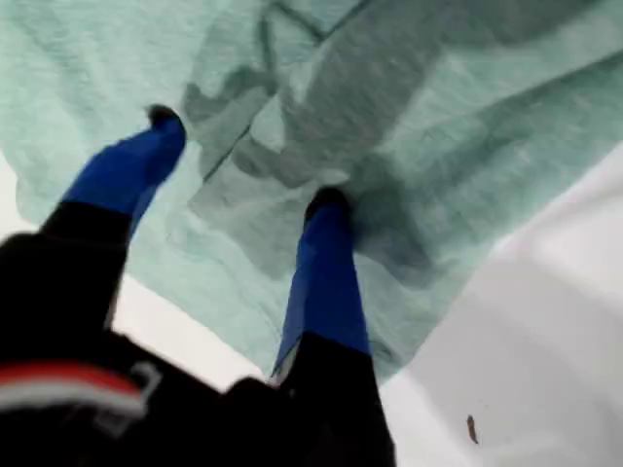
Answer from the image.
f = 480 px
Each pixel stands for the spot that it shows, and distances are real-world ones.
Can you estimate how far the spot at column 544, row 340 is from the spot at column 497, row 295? 17 mm
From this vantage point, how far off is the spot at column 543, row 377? 133 mm
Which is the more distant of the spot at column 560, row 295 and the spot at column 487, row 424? the spot at column 487, row 424
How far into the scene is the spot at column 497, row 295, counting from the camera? 127 mm
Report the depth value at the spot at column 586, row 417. 133 mm
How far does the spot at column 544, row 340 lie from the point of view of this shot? 127 mm
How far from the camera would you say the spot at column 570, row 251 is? 112 mm
